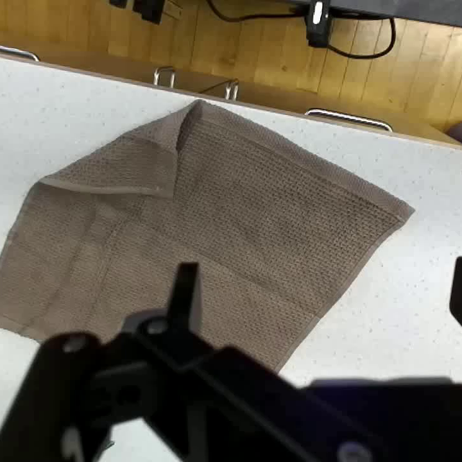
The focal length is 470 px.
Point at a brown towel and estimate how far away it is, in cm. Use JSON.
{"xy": [201, 190], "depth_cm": 47.7}
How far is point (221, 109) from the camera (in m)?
0.445
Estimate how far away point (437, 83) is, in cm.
120.0
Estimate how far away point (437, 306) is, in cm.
49.2
